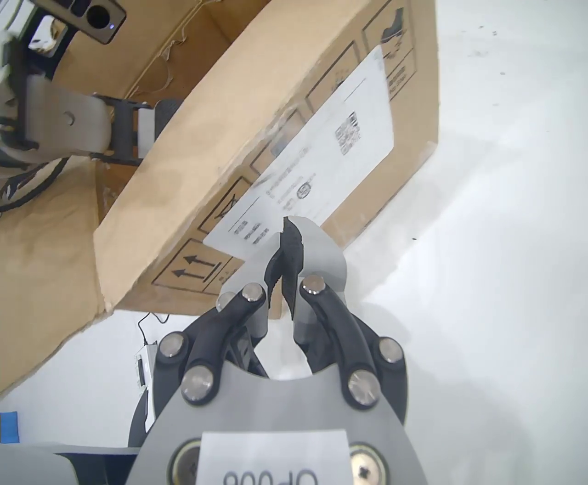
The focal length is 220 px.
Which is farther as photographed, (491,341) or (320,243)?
(491,341)

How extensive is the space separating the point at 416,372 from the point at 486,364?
0.046m

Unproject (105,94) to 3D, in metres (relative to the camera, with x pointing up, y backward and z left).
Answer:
(0.155, -0.229, 0.195)

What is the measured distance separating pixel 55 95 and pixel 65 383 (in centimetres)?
245.9

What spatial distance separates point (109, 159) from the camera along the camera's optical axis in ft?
0.538

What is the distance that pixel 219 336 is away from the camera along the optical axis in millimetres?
69

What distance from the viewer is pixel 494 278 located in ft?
0.488

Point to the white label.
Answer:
(321,169)

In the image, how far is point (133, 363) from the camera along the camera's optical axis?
1.249 m

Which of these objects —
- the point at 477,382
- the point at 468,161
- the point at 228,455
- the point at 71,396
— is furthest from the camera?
the point at 71,396

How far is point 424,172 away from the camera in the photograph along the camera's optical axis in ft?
0.650

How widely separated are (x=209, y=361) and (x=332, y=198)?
0.123 m

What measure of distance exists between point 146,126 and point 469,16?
37.1cm

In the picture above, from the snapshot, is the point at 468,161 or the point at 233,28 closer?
the point at 468,161

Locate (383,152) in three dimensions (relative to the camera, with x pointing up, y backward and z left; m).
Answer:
(0.059, -0.154, -0.071)

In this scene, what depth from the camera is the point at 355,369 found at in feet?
0.203

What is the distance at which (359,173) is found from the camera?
0.153m

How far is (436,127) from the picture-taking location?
177 mm
